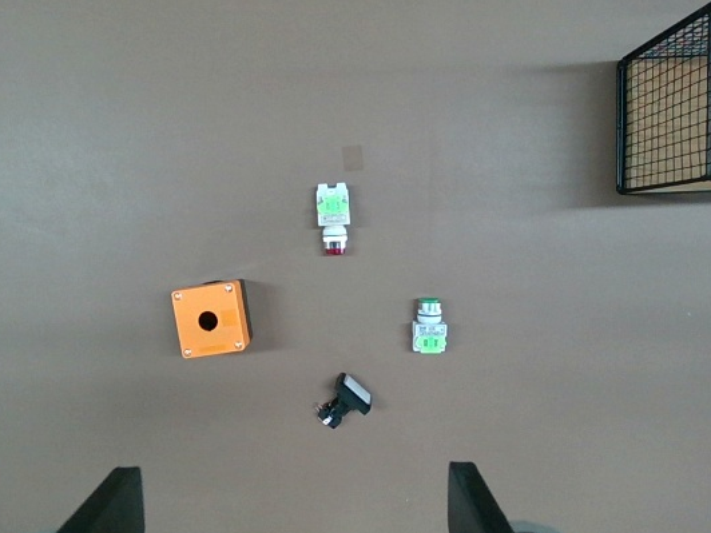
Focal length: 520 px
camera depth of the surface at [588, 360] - 25.7 inches
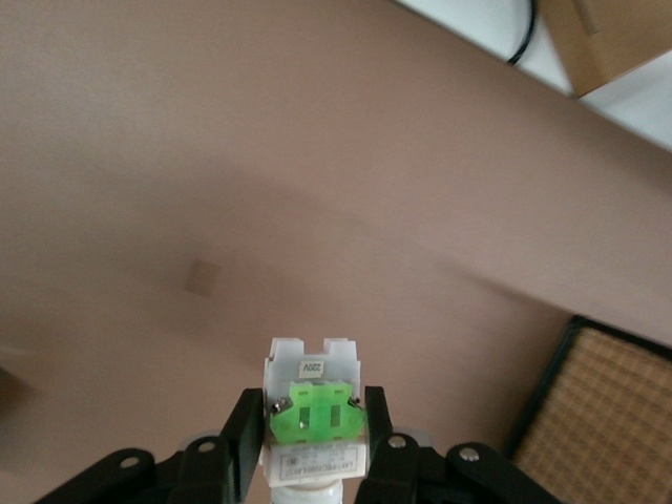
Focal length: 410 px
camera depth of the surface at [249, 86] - 13.4 inches
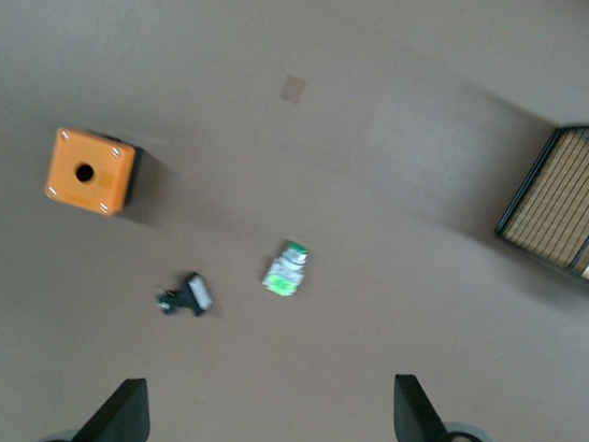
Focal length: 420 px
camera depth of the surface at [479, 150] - 20.4 inches
